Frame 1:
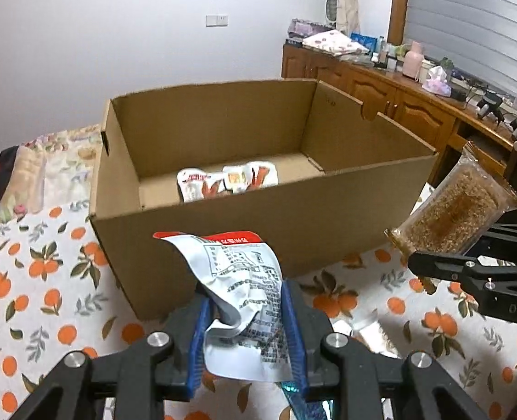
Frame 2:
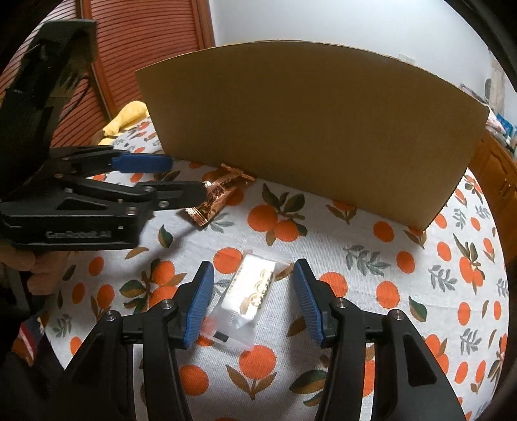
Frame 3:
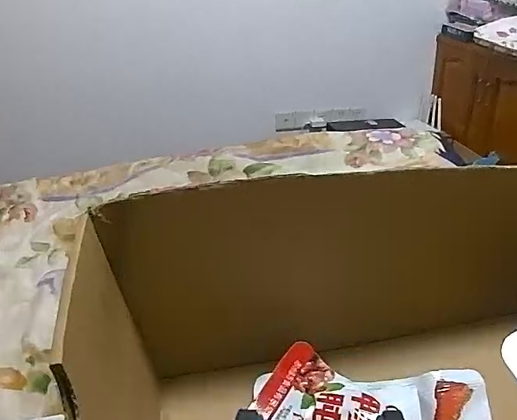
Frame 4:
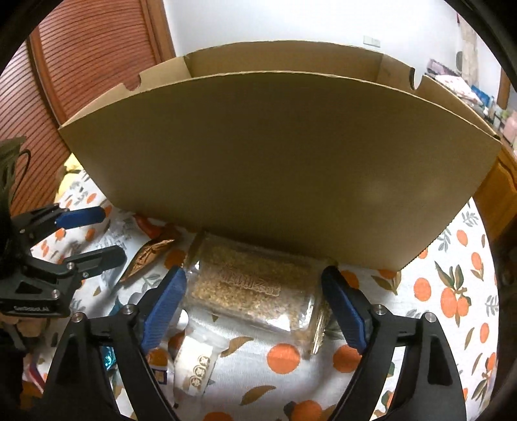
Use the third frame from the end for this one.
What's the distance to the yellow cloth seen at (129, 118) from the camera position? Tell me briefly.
It's roughly 516 mm from the lens.
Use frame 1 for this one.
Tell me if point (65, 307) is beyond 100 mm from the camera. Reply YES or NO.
YES
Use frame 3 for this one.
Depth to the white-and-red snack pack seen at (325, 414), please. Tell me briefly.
Its depth is about 226 mm.
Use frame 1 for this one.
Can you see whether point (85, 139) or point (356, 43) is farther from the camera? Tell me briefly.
Farther: point (356, 43)
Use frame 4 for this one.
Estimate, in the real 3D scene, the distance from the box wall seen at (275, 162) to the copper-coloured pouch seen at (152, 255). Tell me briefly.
The distance is about 120 mm.
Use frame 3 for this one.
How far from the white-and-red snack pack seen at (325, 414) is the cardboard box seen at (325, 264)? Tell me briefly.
I get 85 mm.
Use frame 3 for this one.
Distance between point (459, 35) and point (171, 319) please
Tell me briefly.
It's about 2017 mm.
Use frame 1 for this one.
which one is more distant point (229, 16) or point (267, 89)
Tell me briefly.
The farther one is point (229, 16).
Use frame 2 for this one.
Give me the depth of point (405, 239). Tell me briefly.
Estimated at 127 mm.
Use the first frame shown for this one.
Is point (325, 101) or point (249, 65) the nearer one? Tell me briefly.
Point (325, 101) is closer.
